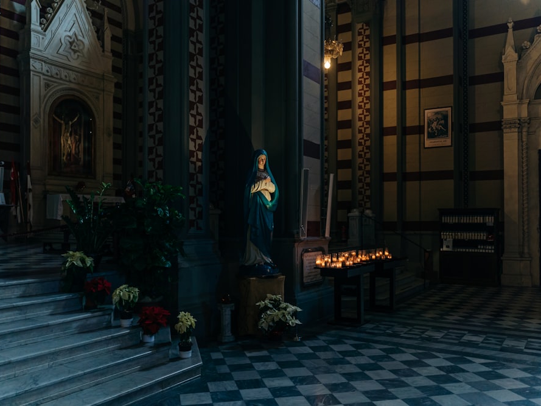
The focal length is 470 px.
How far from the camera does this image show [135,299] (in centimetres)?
530

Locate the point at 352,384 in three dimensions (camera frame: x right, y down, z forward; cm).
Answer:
(83, 183, 476)

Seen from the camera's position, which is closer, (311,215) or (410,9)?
(311,215)

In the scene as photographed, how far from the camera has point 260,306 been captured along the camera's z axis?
650cm

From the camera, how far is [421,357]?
5.73 m

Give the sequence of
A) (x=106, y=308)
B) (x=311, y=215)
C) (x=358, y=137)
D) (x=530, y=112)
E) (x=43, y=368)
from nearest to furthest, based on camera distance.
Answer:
(x=43, y=368)
(x=106, y=308)
(x=311, y=215)
(x=530, y=112)
(x=358, y=137)

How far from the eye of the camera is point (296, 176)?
755cm

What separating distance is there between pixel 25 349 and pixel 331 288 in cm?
524

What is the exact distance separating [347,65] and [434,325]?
363 inches

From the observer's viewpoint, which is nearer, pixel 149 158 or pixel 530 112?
pixel 149 158

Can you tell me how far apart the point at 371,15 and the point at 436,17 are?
1.81m

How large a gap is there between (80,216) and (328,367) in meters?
3.44

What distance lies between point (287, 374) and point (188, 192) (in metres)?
2.90

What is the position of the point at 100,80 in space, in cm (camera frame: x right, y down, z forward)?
(-531, -383, 1474)

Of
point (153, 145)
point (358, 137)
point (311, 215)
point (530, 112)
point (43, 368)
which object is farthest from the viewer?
point (358, 137)

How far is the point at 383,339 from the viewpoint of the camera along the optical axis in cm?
659

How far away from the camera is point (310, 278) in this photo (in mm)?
7789

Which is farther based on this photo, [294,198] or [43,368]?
[294,198]

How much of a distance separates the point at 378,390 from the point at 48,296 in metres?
3.53

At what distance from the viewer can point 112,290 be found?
5782 millimetres

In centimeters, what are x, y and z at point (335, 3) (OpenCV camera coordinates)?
(201, -617, 1462)

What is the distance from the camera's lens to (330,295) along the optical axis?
8.25 m

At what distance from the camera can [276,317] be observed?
6328 millimetres
